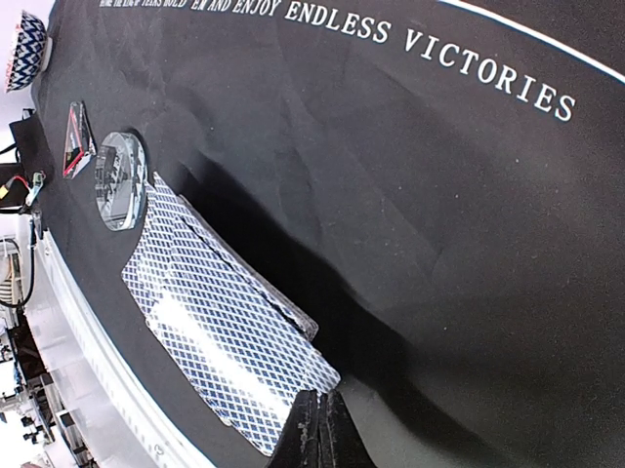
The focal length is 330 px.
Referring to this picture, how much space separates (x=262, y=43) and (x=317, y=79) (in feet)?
0.103

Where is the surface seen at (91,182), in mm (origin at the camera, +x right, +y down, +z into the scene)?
(-169, -38, 211)

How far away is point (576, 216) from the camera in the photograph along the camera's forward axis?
0.217 ft

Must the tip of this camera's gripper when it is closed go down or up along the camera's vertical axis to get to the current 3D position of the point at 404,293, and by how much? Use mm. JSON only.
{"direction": "up", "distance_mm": 34}

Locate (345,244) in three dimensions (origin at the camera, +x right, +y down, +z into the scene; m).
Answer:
(0.009, 0.004, 0.103)

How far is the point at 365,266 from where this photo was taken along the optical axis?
0.329ft

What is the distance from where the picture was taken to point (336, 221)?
0.104 m

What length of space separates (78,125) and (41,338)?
0.558 metres

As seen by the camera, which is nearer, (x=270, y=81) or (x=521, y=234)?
(x=521, y=234)

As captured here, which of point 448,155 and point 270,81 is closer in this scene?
point 448,155

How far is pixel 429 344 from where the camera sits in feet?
0.301

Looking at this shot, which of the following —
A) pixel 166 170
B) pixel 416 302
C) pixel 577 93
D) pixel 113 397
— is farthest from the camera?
pixel 113 397

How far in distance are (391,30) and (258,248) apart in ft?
0.289

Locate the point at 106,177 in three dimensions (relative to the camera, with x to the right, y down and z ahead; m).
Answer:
(-0.130, -0.034, 0.178)

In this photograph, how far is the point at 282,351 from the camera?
102mm

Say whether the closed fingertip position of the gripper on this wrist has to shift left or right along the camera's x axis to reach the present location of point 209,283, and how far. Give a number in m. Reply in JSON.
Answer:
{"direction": "left", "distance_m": 0.040}

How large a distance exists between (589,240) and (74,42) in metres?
0.403

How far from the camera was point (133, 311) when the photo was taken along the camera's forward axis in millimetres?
192

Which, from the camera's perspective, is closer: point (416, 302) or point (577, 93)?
point (577, 93)

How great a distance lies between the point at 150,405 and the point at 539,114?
277mm

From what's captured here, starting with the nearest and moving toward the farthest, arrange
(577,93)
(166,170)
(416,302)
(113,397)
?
(577,93) → (416,302) → (166,170) → (113,397)

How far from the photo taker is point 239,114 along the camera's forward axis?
0.395 ft

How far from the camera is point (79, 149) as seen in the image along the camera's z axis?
0.204 meters

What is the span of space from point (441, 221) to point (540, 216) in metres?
0.027

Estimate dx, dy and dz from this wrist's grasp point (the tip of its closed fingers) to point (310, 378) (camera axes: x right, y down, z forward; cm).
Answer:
(-0.3, -0.6, 0.4)

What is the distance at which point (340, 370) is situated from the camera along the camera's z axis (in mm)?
110

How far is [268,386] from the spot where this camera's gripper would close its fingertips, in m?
0.020
